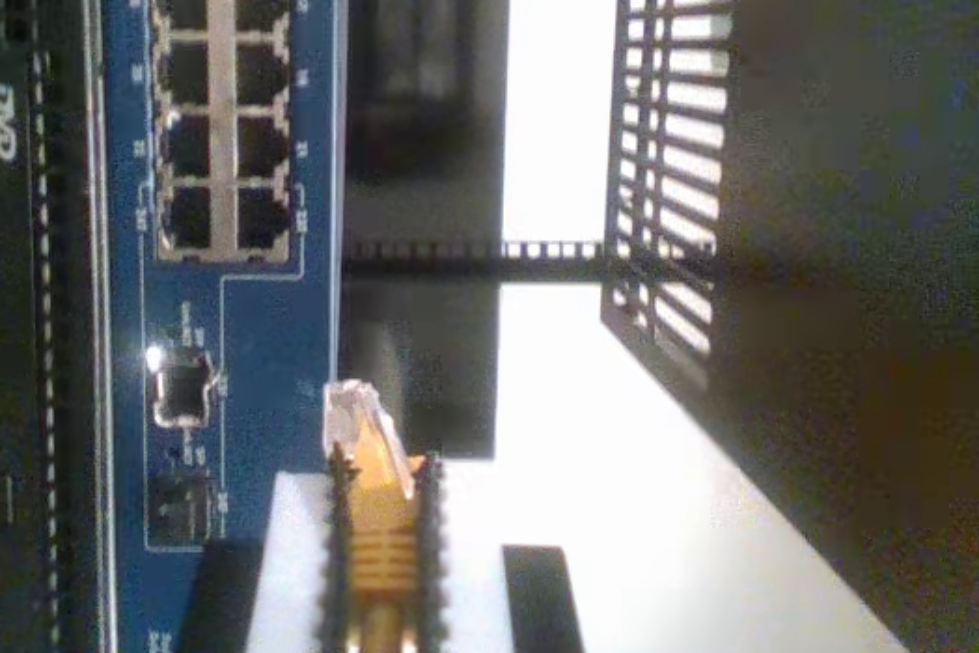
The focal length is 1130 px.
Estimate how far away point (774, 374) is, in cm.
39.4
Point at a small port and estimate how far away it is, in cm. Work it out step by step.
Location: (263, 148)
Edge pixels: (262, 118), (262, 176)
Size in the image = 176 − 118 = 58 px
Actual size ≈ 1.1 cm
Depth = focal length × actual size ÷ size in the image = 1130 × 1.1 ÷ 58 = 21.4 cm
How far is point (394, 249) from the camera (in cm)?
96.8
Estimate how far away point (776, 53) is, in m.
0.398
